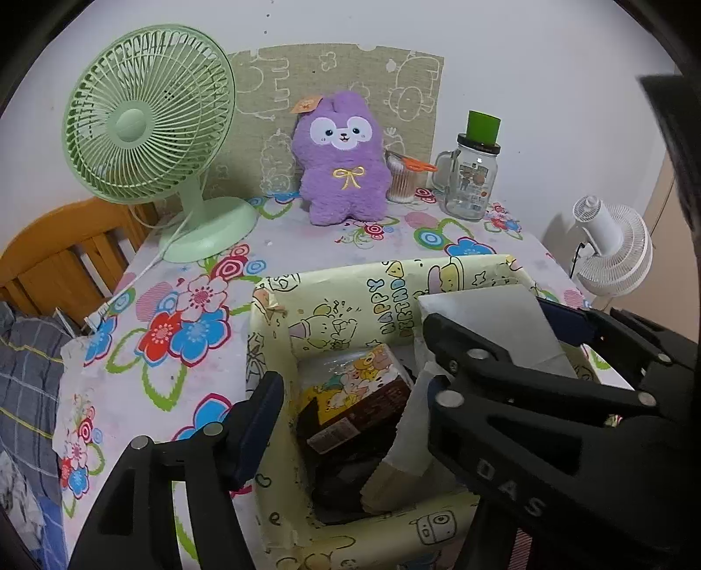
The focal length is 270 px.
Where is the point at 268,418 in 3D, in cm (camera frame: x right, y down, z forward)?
(-3.0, 4.0, 8.7)

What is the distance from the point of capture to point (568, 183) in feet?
1.689

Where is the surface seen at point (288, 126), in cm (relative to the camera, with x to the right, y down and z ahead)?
(-11.1, -30.7, 37.5)

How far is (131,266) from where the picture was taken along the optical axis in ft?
1.045

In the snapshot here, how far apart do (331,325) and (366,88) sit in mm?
413

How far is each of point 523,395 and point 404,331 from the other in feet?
0.478

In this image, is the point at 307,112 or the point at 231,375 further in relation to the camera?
the point at 307,112

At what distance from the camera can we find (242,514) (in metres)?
0.139

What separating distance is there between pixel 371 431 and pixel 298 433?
4.4cm

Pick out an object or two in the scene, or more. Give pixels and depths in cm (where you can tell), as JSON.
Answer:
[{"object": "green lid", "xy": [483, 129], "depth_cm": 30.5}, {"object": "snack packet", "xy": [351, 395], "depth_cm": 14.7}, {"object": "green desk fan", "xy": [149, 132]}, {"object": "wooden chair", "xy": [57, 254]}, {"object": "purple plush toy", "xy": [342, 162], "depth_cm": 33.4}, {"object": "white fan", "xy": [614, 246]}]

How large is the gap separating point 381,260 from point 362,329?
0.155m

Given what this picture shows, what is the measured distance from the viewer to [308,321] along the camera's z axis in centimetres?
18.4

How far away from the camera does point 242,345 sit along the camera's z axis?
0.241m

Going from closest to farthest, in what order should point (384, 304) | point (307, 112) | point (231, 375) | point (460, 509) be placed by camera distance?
point (460, 509), point (384, 304), point (231, 375), point (307, 112)

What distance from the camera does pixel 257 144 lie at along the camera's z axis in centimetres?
38.7

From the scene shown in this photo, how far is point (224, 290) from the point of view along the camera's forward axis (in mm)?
288

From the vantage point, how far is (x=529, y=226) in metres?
0.615

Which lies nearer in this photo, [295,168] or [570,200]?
[295,168]
